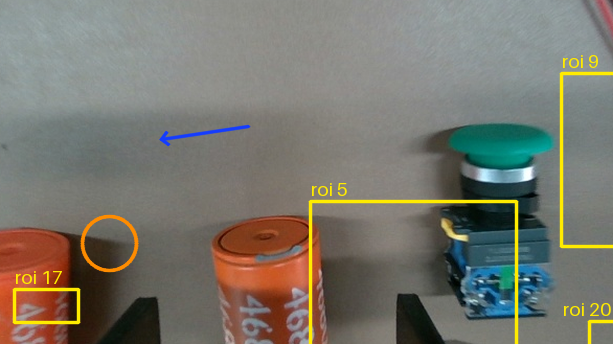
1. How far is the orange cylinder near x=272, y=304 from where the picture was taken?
154 mm
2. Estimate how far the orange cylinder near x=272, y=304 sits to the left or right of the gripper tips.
left: 2 mm
